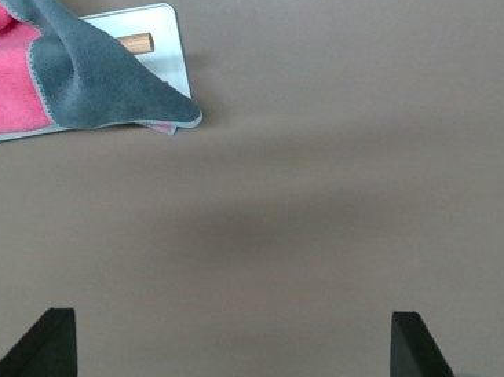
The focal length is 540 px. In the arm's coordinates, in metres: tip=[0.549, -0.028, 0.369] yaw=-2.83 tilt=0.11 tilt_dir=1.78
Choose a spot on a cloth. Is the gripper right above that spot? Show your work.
Cloth: pixel (22, 65)
Going straight down, the gripper lands at: (263, 108)
Gap right in the picture ≈ -0.167 m
Gap up in the picture ≈ 0.060 m
Picture right, in the arm's axes = (cos(yaw), sin(yaw)) = (cos(-2.83), sin(-2.83)) = (-0.952, -0.307)
Picture up, in the arm's axes = (-sin(yaw), cos(yaw)) = (0.307, -0.952)
Move = gap right × picture right + gap up × picture up = -0.167 × (-0.952, -0.307) + 0.060 × (0.307, -0.952) = (0.177, -0.006) m
Goal = tip + move = (0.549, -0.028) + (0.177, -0.006) = (0.726, -0.034) m
Length of the move = √(0.177² + (-0.006)²) = 0.177 m
Lined up (within 0.02 m)? 0.177 ≥ 0.02, so no
